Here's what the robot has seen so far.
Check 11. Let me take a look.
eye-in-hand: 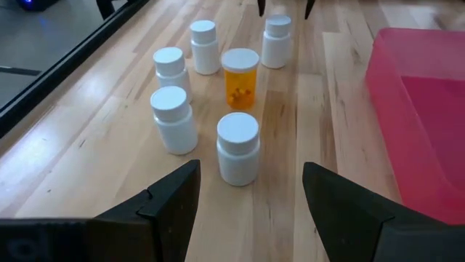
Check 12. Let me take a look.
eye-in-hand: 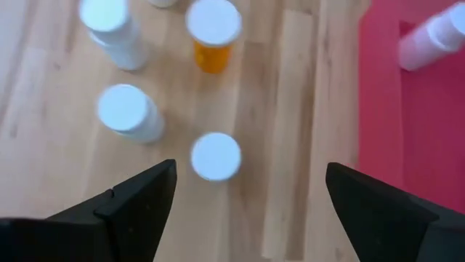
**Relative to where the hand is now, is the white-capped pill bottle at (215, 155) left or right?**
left

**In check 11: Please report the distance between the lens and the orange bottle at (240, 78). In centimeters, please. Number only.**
27.6

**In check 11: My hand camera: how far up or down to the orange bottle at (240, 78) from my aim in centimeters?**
2.2 up

